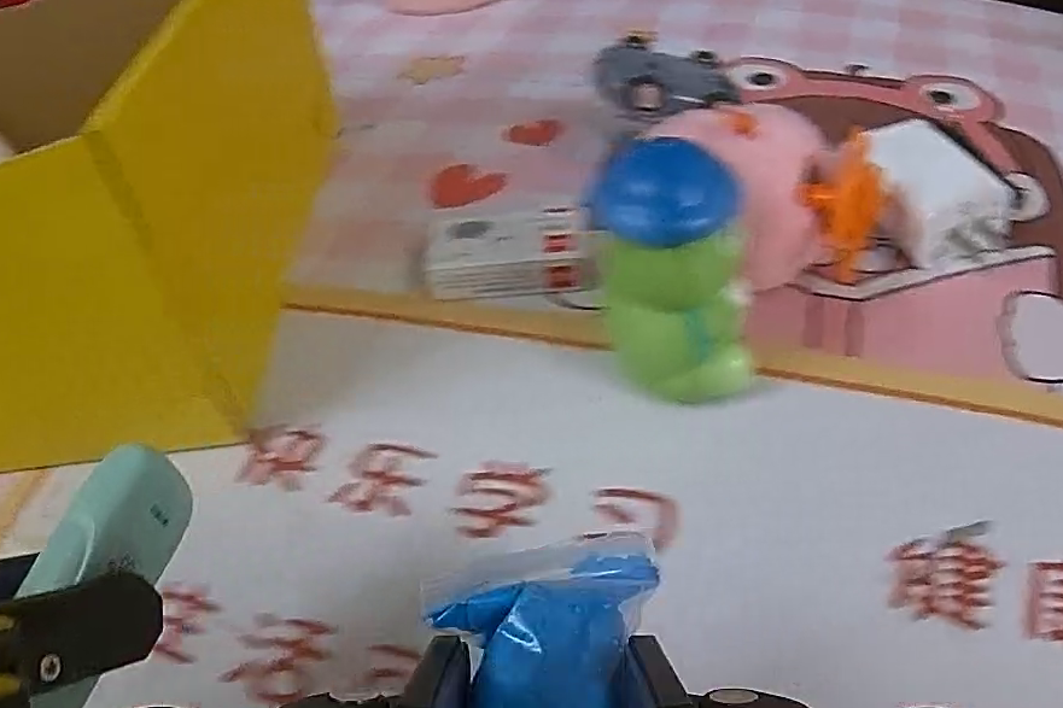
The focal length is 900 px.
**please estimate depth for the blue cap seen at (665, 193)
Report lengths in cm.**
I'd estimate 22.2 centimetres.

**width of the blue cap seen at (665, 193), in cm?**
Approximately 3.7 centimetres.

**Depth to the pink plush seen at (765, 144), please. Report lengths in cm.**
Its depth is about 26.7 centimetres.

